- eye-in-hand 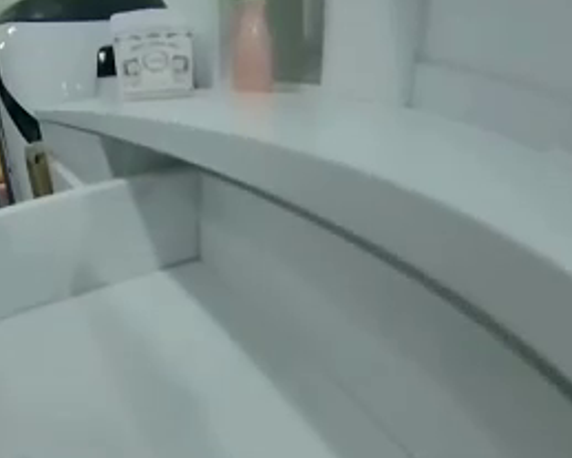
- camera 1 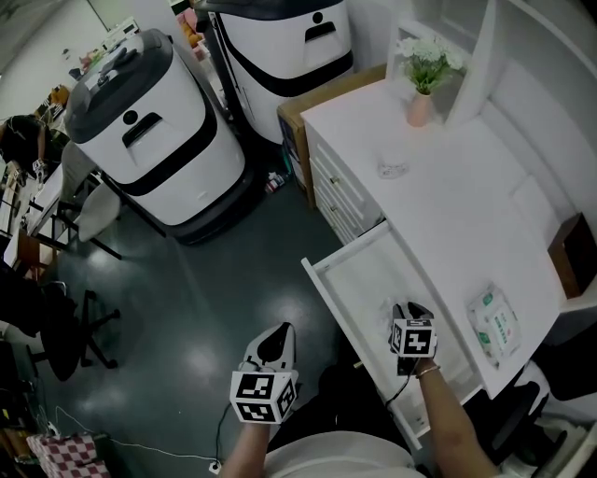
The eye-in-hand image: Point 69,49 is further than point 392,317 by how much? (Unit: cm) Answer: 57.0
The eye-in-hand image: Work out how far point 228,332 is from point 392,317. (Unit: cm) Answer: 10.5
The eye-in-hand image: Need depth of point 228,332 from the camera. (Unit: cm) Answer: 21.2
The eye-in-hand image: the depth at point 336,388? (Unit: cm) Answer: 18.6
